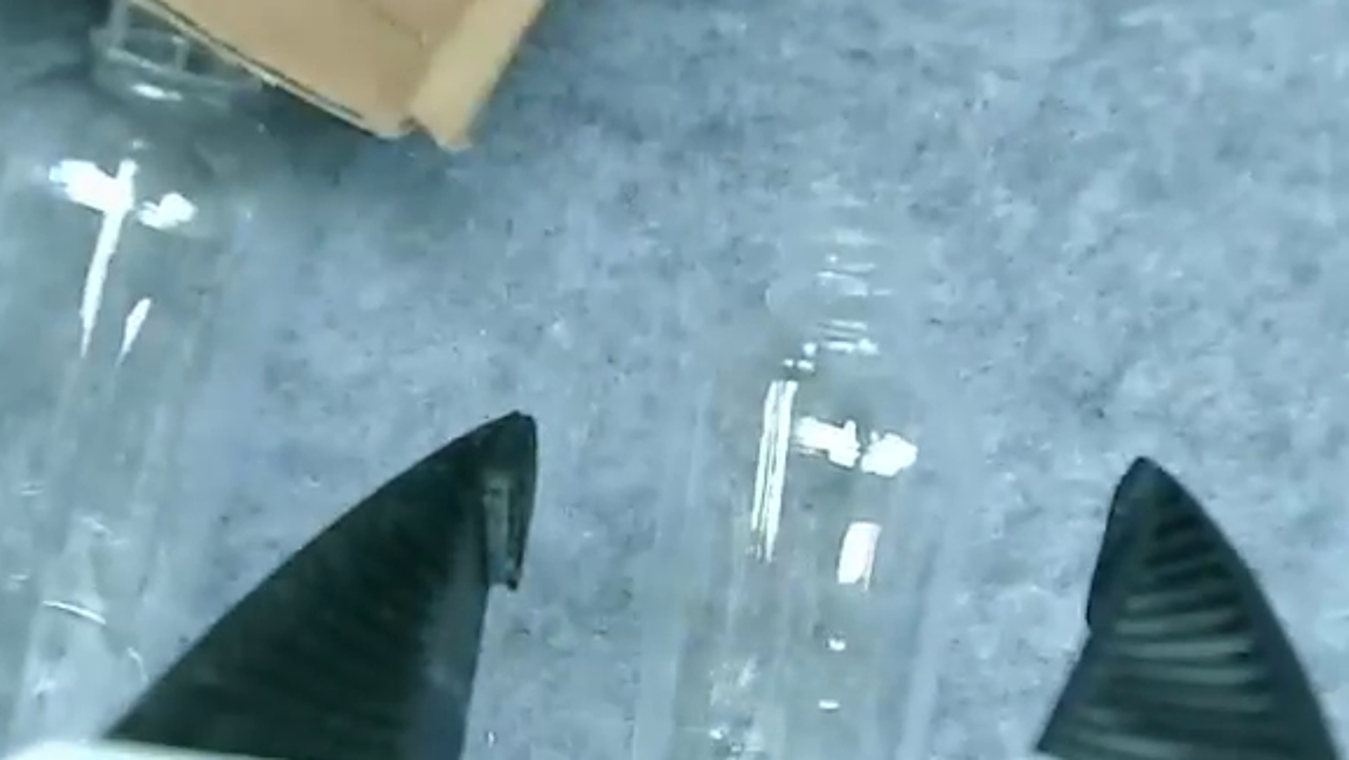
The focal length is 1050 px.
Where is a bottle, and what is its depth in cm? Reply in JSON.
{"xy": [805, 506], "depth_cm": 16.8}
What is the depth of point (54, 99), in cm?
14.9
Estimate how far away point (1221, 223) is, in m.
0.153
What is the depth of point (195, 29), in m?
0.104
